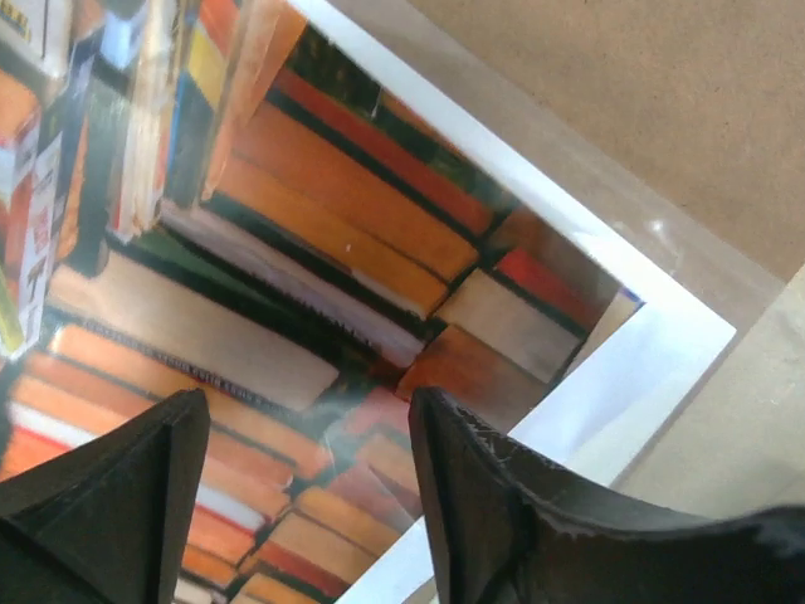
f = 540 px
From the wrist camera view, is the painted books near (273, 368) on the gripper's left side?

Yes.

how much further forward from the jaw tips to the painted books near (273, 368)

Around 0.9 centimeters forward.

